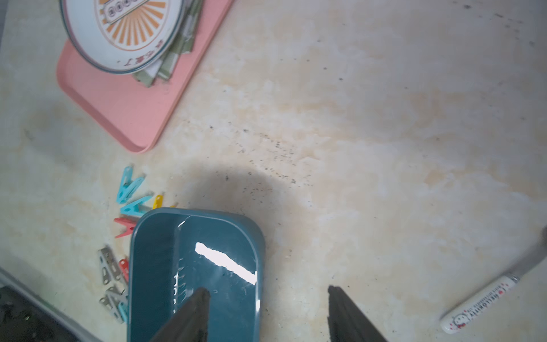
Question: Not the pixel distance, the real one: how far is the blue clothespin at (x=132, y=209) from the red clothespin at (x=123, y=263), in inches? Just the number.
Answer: 3.7

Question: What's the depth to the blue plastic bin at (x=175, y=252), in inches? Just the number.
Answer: 11.1

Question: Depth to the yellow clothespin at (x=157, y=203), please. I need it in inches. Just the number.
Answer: 11.7

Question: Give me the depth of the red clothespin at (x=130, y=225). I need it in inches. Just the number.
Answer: 12.1

